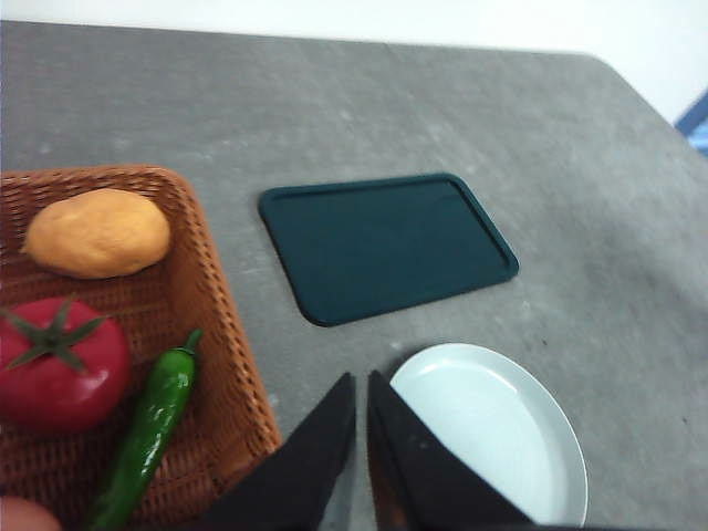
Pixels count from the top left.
As viewed by the camera, the gripper fingers sit, relative to the green pepper located at (149,426), on the right.
Shifting the green pepper located at (149,426) onto where the plate located at (497,433) is means going, along the camera's axes, 25cm to the right, 4cm down and 12cm forward.
